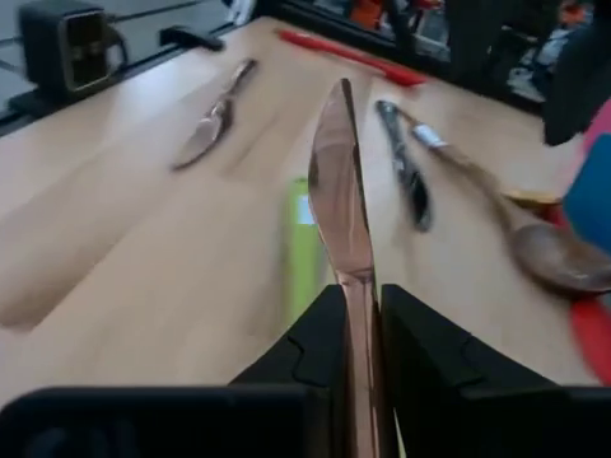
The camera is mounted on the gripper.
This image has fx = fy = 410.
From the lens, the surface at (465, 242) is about 271 millimeters away.
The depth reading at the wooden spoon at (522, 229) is 281 millimeters.
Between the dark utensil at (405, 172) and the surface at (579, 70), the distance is 165 millimeters.
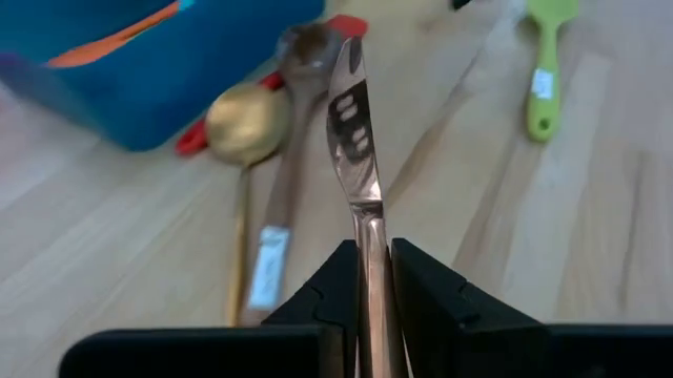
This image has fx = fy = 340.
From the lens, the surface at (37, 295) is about 164 millimeters away.
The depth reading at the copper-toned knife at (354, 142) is 127 millimeters.
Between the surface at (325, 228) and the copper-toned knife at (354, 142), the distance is 66 millimeters.
